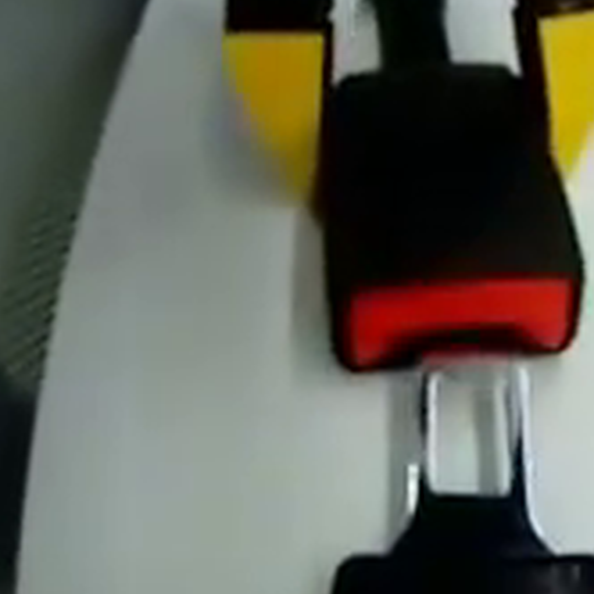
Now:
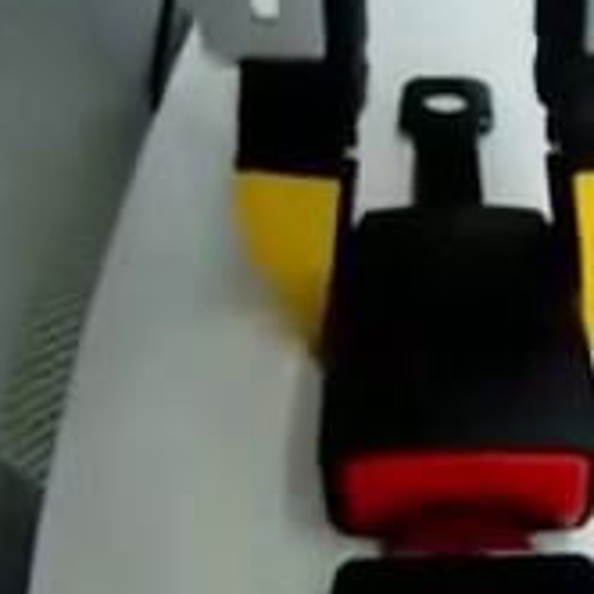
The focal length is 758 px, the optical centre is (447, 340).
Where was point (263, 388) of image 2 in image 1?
[259, 236]
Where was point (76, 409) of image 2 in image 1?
[74, 262]
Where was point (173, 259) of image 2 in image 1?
[166, 123]
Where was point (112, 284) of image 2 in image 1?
[107, 148]
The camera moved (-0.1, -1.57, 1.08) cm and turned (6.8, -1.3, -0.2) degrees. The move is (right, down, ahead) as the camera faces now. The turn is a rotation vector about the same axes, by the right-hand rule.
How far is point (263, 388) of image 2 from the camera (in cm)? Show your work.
In image 1: (259, 236)
Lens distortion: too large to triangulate
Depth ≈ 16.8 cm
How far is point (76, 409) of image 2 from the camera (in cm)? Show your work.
In image 1: (74, 262)
Lens distortion: too large to triangulate
Depth ≈ 16.4 cm
